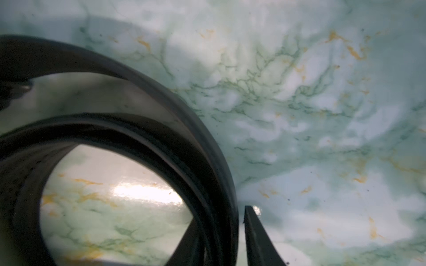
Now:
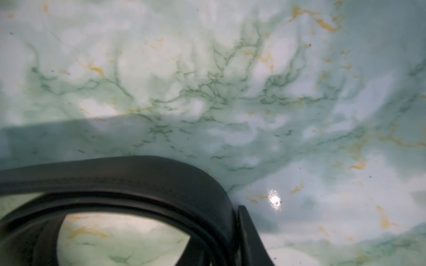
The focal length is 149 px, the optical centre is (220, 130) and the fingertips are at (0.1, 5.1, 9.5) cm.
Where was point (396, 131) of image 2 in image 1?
[395, 155]
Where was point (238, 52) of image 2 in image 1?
[277, 58]
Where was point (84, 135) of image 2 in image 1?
[117, 102]
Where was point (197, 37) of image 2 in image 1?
[244, 36]
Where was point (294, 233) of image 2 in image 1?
[295, 230]
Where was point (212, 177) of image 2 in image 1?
[232, 166]
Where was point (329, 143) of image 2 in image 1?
[339, 154]
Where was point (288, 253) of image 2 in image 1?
[287, 248]
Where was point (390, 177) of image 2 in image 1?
[383, 194]
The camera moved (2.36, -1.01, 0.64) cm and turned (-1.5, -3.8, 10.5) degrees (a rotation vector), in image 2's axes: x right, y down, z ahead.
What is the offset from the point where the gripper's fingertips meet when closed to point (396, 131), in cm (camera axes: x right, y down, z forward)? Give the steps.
In image 1: (395, 155)
Lens distortion: small
Corrected for the turn = (395, 155) rotated by (1.5, 3.8, -10.5) degrees = (422, 117)
Shift in x = 422 - 396 = 26 px
Pixels from centre = 422 - 220 = 202 px
Depth = (focal length * move right - pixels from centre * move ahead) / shift = (149 * 2.36 - 202 * 0.64) / 26 = (351.64 - 129.28) / 26 = 222.36 / 26 = 8.6 cm
Right of the camera = (x - centre x) * depth / focal length = (396 - 220) * 8.6 / 149 = 10.2 cm
Down from the camera = (y - centre y) * depth / focal length = (131 - 130) * 8.6 / 149 = 0.1 cm
From the fingertips = (right, down, depth) - fingertips = (10.2, 0.1, 8.6) - (0.1, 5.1, 9.5) = (10.1, -5.0, -0.9) cm
Between the fingers? no
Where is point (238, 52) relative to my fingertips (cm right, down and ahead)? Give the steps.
In image 1: (277, 58)
Lens distortion: small
Corrected for the turn = (277, 58) rotated by (1.5, 3.8, -10.5) degrees = (274, 41)
Shift in x = 274 - 238 = 36 px
Pixels from centre = 274 - 220 = 54 px
Depth = (focal length * move right - pixels from centre * move ahead) / shift = (149 * 2.36 - 54 * 0.64) / 36 = (351.64 - 34.56) / 36 = 317.08 / 36 = 8.8 cm
Right of the camera ≈ 1.1 cm
Down from the camera ≈ -4.3 cm
From the fingertips = (right, down, depth) - fingertips = (1.1, -4.3, 8.8) - (0.1, 5.1, 9.5) = (1.0, -9.4, -0.7) cm
Between the fingers? no
